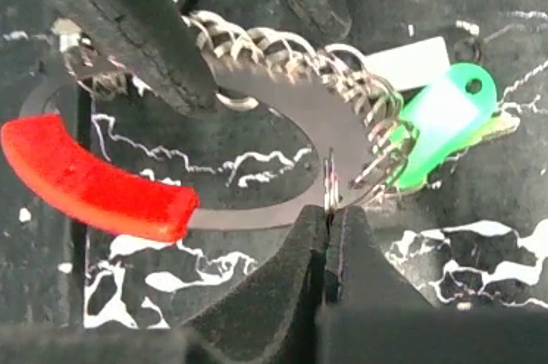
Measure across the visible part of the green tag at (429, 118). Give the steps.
Actual size ≈ 2.2 cm
Edges: (412, 101), (460, 149)
Size in the image = √((460 − 412)² + (149 − 101)²) = 68 px
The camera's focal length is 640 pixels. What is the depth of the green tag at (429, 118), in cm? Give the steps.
Distance from the camera = focal length × actual size ÷ size in the image = 640 × 2.2 ÷ 68 = 20.7 cm
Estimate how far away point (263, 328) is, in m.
0.076
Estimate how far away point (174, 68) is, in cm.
12.1
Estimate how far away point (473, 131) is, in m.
0.208
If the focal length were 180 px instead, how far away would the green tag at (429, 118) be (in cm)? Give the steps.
Distance from the camera = focal length × actual size ÷ size in the image = 180 × 2.2 ÷ 68 = 5.8 cm
